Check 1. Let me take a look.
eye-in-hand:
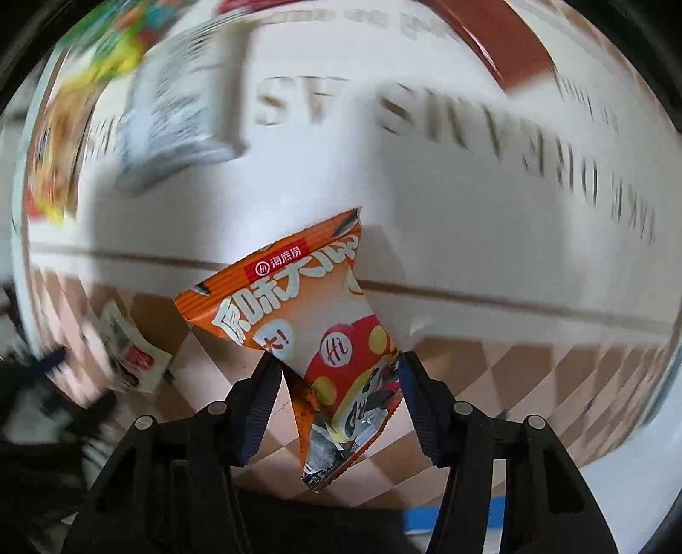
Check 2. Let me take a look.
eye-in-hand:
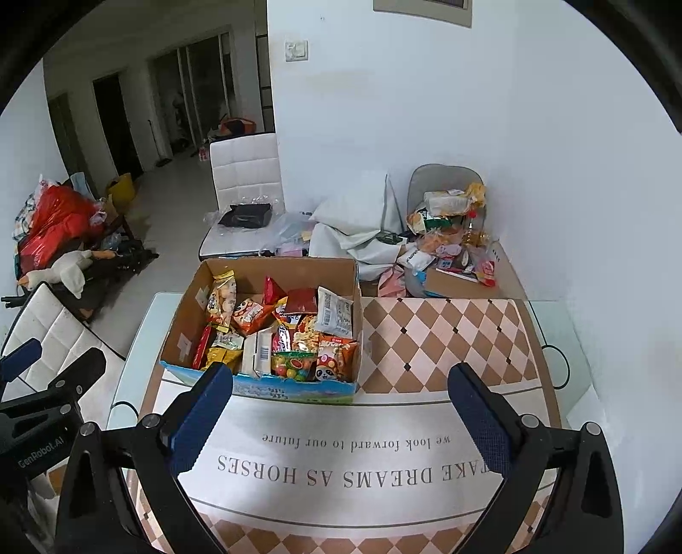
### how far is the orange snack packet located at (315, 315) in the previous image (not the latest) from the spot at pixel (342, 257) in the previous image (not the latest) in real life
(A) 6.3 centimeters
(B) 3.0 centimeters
B

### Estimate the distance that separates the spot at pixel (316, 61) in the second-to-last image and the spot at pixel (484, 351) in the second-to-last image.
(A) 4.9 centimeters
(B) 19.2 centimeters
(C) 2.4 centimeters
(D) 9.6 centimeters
B

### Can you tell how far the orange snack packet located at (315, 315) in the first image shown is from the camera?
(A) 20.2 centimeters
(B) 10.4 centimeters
B

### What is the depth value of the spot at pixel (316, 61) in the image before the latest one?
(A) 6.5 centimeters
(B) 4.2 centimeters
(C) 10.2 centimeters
C

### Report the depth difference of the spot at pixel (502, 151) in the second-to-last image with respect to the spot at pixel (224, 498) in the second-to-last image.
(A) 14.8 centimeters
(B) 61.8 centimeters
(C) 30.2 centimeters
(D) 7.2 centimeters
D

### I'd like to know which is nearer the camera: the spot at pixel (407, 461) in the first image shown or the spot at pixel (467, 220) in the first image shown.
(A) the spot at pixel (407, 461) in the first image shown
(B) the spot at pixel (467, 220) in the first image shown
B

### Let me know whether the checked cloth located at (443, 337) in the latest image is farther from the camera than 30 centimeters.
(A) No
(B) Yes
B

